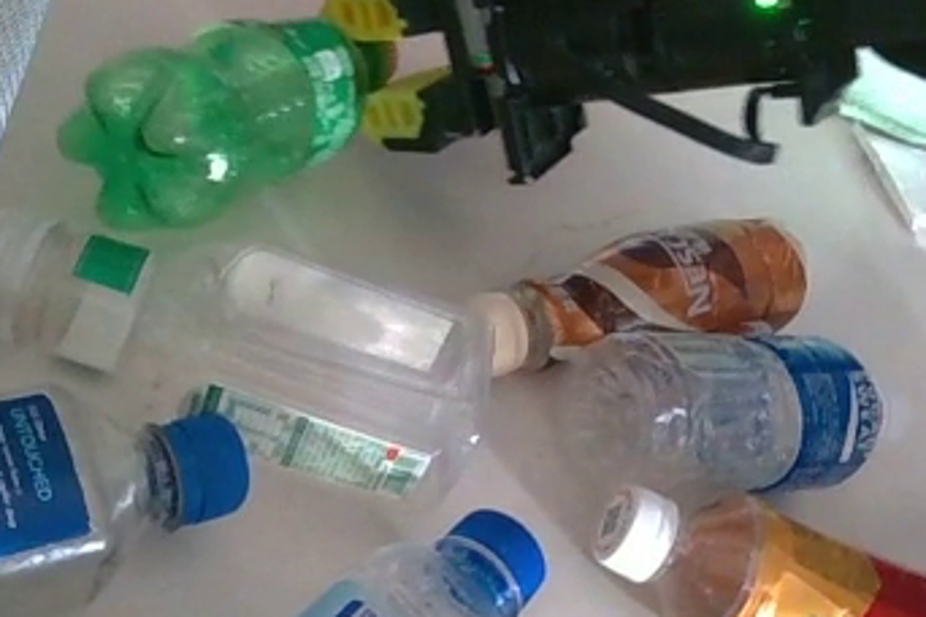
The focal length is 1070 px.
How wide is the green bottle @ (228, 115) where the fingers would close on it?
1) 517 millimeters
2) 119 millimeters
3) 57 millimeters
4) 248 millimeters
3)
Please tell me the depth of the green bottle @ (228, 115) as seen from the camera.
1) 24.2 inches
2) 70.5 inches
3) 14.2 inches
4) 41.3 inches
3)
